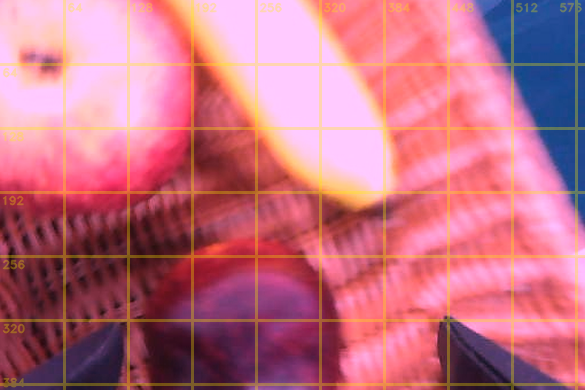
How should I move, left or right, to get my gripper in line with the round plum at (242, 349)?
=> Pretty sure it's left.
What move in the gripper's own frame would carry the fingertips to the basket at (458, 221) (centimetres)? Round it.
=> 6 cm to the right, 1 cm up and 6 cm forward, gripper frame.
